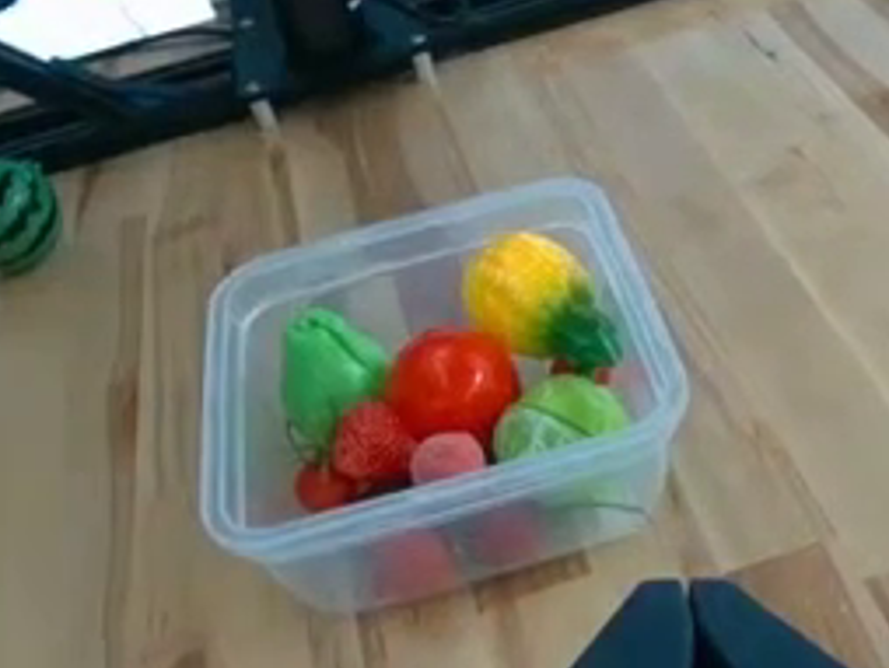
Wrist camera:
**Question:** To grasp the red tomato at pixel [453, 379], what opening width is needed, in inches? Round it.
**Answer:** 2 inches, roughly.

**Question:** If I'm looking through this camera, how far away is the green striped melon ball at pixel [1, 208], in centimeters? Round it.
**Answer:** Estimated at 61 centimeters.

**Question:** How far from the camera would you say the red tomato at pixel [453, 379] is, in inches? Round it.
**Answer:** About 17 inches from the camera.

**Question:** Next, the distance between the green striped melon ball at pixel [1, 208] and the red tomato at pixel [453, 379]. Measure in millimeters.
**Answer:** About 336 millimeters apart.

